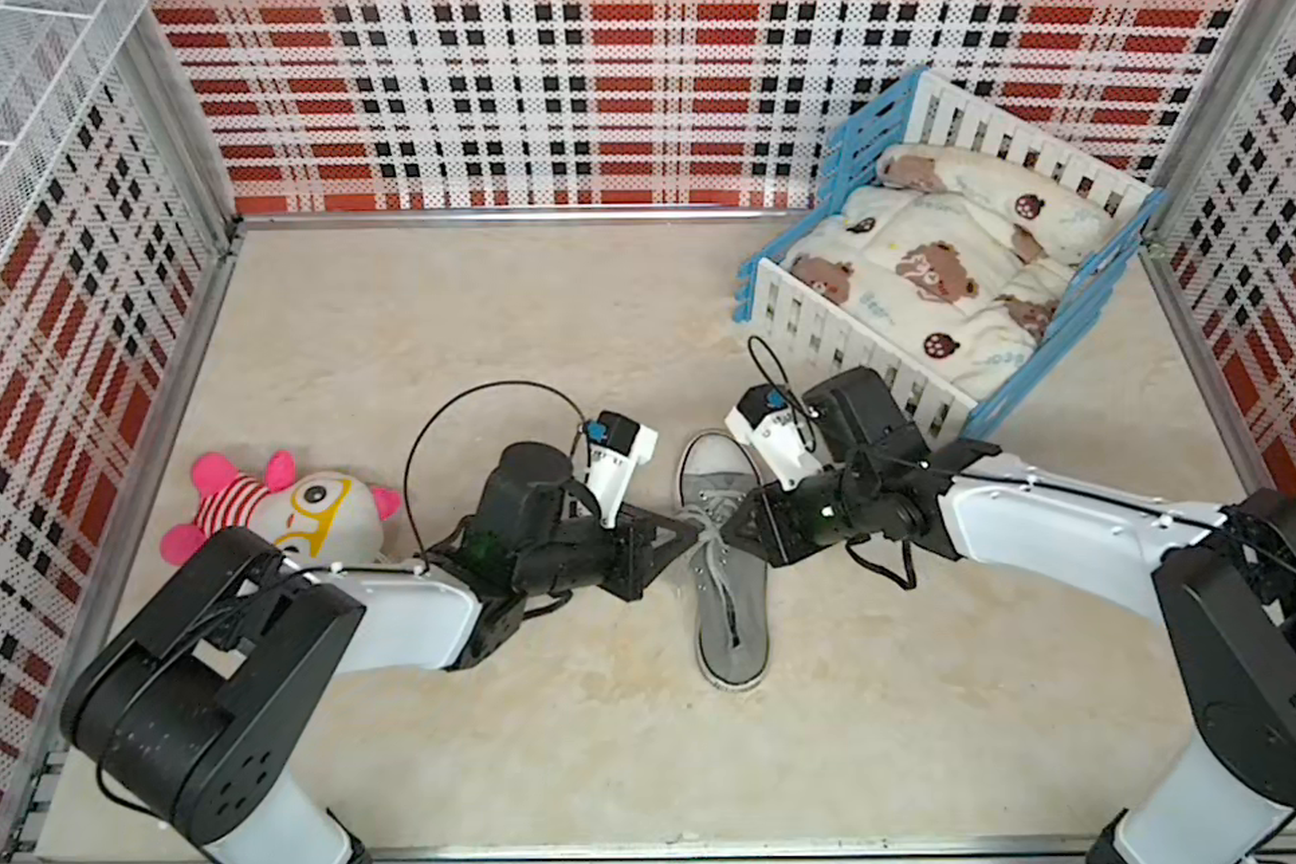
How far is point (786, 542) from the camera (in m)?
0.80
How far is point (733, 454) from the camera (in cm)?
98.8
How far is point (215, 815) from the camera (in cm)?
45.5
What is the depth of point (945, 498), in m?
0.65
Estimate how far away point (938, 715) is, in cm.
85.6
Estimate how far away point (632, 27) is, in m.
1.09
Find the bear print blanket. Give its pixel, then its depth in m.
(973, 270), 1.037 m
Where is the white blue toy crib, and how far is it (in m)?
(945, 244), 1.051 m
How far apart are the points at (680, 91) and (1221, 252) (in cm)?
65.9
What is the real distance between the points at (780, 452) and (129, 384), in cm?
72.3
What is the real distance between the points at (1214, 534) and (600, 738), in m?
0.54
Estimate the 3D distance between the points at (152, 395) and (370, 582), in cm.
68.7
